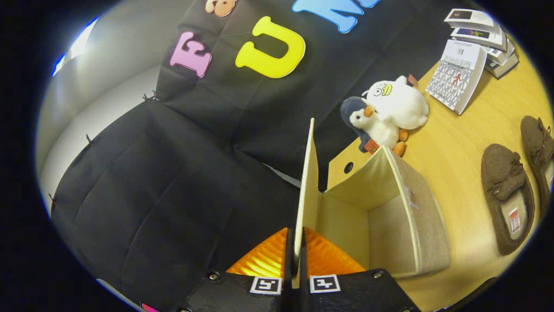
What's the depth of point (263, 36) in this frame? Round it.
56 centimetres.
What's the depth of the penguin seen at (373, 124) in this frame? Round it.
41 centimetres.
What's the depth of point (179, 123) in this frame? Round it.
84 centimetres.
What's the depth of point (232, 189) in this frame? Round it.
79 centimetres.
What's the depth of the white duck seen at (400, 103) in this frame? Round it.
36 centimetres.
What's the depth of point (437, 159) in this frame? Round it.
30 centimetres.
